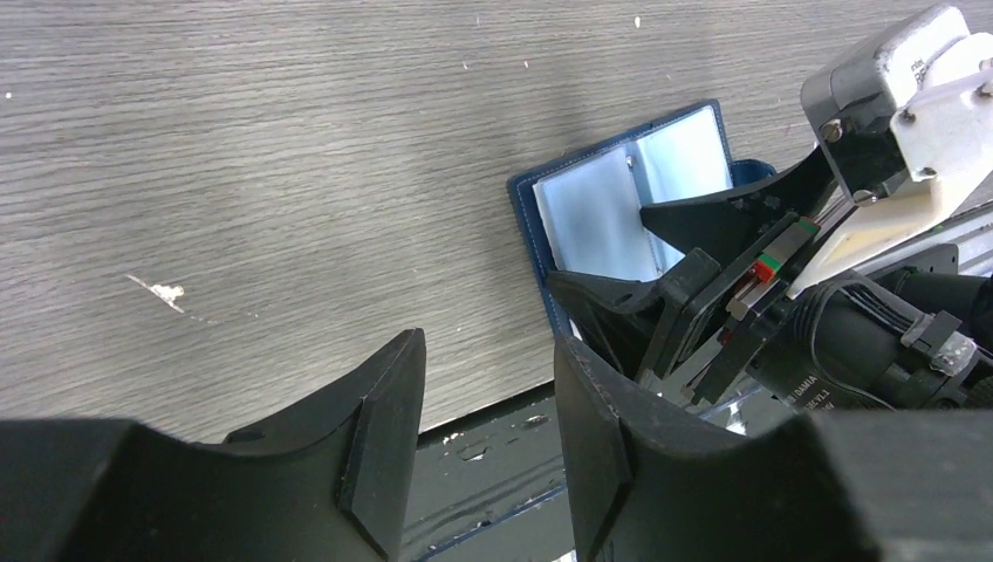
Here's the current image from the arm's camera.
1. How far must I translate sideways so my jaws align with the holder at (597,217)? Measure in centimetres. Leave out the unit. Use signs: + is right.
6.0
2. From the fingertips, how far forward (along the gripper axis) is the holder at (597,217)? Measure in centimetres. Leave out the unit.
12.6
